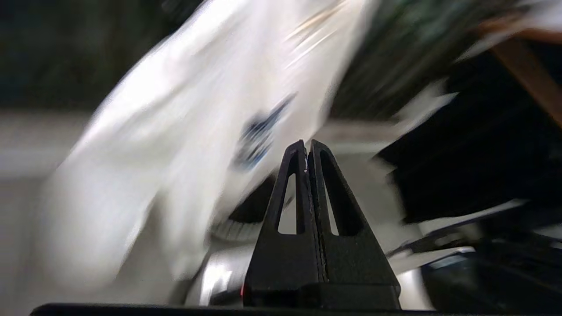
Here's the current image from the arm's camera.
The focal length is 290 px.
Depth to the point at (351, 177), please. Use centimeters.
172.4 cm
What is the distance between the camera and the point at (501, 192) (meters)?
0.785 m
